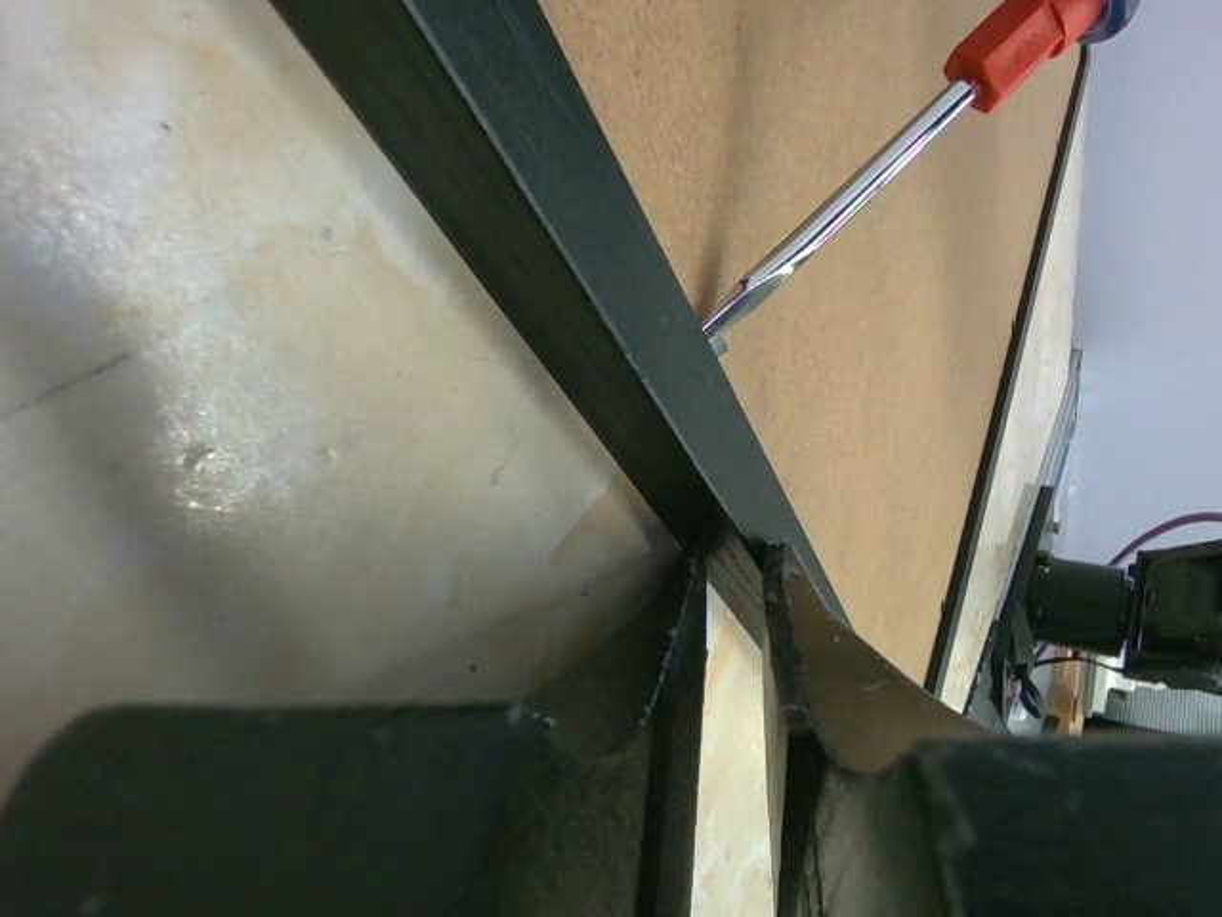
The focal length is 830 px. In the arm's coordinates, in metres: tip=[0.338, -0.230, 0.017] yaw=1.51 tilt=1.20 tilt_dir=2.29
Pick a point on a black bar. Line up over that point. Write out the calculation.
Black bar: pixel (451, 75)
Where the gripper would land: (688, 558)
Gap right in the picture ≈ -0.068 m
Gap up in the picture ≈ 0.066 m
Picture right, in the arm's axes = (cos(yaw), sin(yaw)) = (cos(1.51), sin(1.51)) = (0.061, 0.998)
Picture up, in the arm's axes = (-sin(yaw), cos(yaw)) = (-0.998, 0.061)
Move = gap right · picture right + gap up · picture up = -0.068 · (0.061, 0.998) + 0.066 · (-0.998, 0.061) = (-0.070, -0.064) m
New position = tip + move = (0.338, -0.230) + (-0.070, -0.064) = (0.268, -0.294) m
Length of the move = √((-0.070)² + (-0.064)²) = 0.095 m
Already lined up (within 0.02 m)? 0.095 ≥ 0.02, so no
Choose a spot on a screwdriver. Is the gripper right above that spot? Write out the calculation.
Screwdriver: pixel (1030, 39)
Where the gripper would land: (688, 558)
Gap right in the picture ≈ 0.016 m
Gap up in the picture ≈ 0.088 m
Picture right, in the arm's axes = (cos(yaw), sin(yaw)) = (cos(1.51), sin(1.51)) = (0.061, 0.998)
Picture up, in the arm's axes = (-sin(yaw), cos(yaw)) = (-0.998, 0.061)
Move = gap right · picture right + gap up · picture up = 0.016 · (0.061, 0.998) + 0.088 · (-0.998, 0.061) = (-0.087, 0.021) m
New position = tip + move = (0.338, -0.230) + (-0.087, 0.021) = (0.251, -0.209) m
Length of the move = √((-0.087)² + 0.021²) = 0.089 m
Lined up (within 0.02 m)? 0.089 ≥ 0.02, so no
